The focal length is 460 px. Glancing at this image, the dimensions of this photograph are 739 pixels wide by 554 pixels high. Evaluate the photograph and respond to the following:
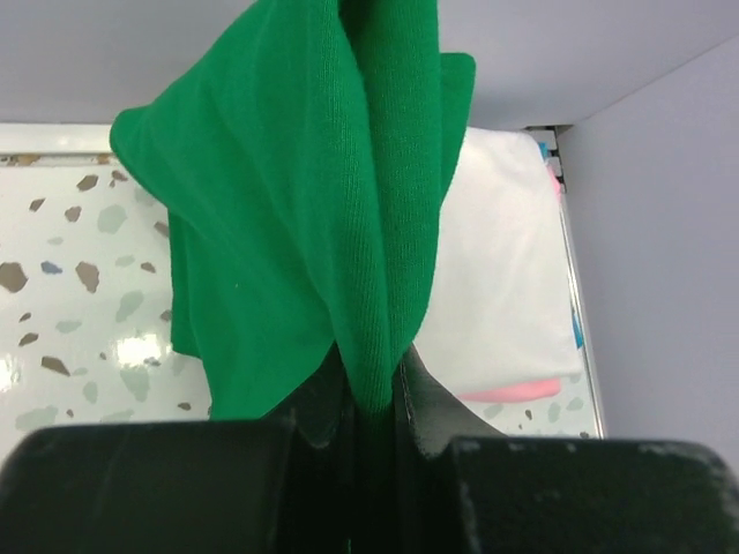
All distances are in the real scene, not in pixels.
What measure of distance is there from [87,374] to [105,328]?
3.0 cm

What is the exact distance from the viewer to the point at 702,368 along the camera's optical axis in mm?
395

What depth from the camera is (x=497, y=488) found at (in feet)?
0.099

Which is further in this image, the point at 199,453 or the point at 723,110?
the point at 723,110

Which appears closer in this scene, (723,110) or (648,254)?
(723,110)

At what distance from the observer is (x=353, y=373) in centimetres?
9.6

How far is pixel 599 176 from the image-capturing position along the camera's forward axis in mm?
469

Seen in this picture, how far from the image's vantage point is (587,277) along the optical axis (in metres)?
0.492

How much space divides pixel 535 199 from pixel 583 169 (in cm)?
15.5

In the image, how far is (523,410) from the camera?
1.361 feet

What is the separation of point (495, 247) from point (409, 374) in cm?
26.4

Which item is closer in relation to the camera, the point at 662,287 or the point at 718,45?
the point at 718,45

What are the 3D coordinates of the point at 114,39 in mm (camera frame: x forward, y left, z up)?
(225, 132, 123)

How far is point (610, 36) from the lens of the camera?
31.2 cm

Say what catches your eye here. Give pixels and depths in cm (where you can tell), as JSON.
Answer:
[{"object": "white shirt", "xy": [497, 266], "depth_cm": 34.4}, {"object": "pink shirt", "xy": [514, 392], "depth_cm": 37.4}, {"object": "green shirt", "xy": [312, 231]}]

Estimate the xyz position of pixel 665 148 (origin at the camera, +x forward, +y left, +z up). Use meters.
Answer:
(0.406, -0.259, 0.123)

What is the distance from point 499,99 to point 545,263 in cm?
15.0

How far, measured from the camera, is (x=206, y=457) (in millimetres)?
32
